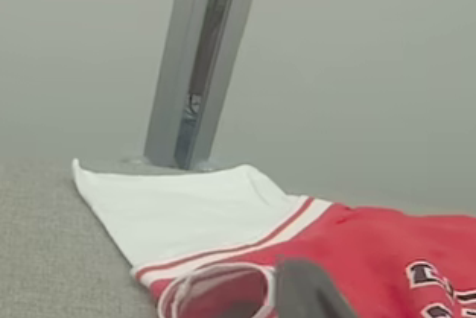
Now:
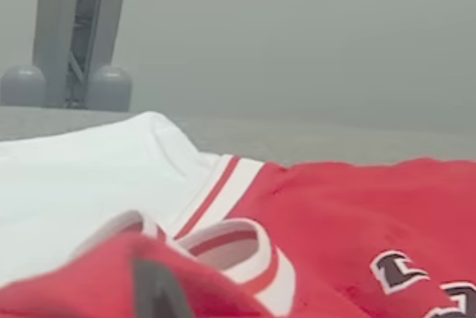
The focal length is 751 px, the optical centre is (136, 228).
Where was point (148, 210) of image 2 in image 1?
[242, 223]
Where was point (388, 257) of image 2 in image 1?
[418, 266]
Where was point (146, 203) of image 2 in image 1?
[241, 219]
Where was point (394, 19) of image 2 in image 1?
[454, 139]
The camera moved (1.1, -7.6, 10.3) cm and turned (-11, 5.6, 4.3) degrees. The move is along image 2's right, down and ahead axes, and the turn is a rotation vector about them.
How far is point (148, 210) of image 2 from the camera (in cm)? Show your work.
Same point in image 1: (242, 223)
Lens distortion: small
With the camera's turn undone = (242, 223) rotated by (11, -5.6, -4.3) degrees = (163, 72)
Parallax in y = 72 - 210 = -138 px
Pixels from centre = 72 - 228 = -156 px
Depth = (focal length * move down - pixels from centre * move ahead) / parallax = (751 * (-7.6) - (-156) * 10.3) / (-138) = (-5707.6 - (-1606.8)) / (-138) = -4100.8 / (-138) = 29.7 cm
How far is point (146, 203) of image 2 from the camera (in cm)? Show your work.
Same point in image 1: (241, 219)
Lens distortion: small
With the camera's turn undone = (241, 219) rotated by (11, -5.6, -4.3) degrees = (162, 68)
Parallax in y = 68 - 203 = -135 px
Pixels from centre = 68 - 228 = -160 px
Depth = (focal length * move down - pixels from centre * move ahead) / parallax = (751 * (-7.6) - (-160) * 10.3) / (-135) = (-5707.6 - (-1648)) / (-135) = -4059.6 / (-135) = 30.1 cm
